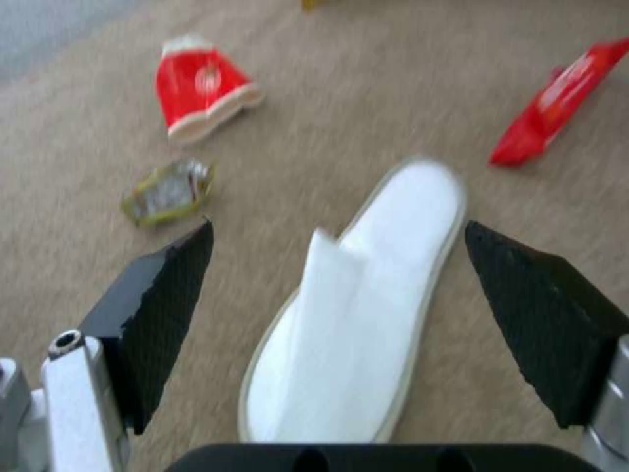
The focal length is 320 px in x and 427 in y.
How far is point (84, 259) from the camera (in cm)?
34.8
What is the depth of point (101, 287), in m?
0.32
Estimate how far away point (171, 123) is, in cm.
42.2
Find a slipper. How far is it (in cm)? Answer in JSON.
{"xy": [328, 374], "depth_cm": 21.7}
